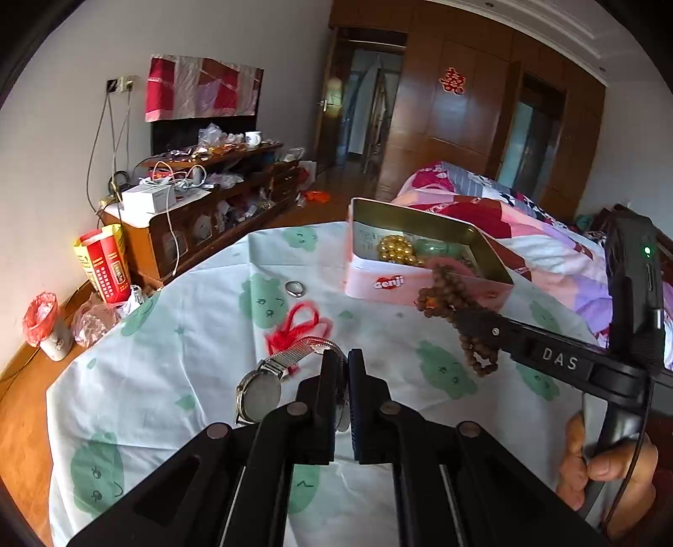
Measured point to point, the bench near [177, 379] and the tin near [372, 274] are 18.9 centimetres apart.
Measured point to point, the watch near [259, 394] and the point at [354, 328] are 11.7 centimetres apart.
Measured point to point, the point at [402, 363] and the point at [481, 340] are 6.9 centimetres apart.
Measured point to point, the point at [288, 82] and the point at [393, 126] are 130.8 centimetres apart.
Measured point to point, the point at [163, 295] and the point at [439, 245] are 31.0 centimetres apart.
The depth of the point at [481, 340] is 16.1 centimetres.
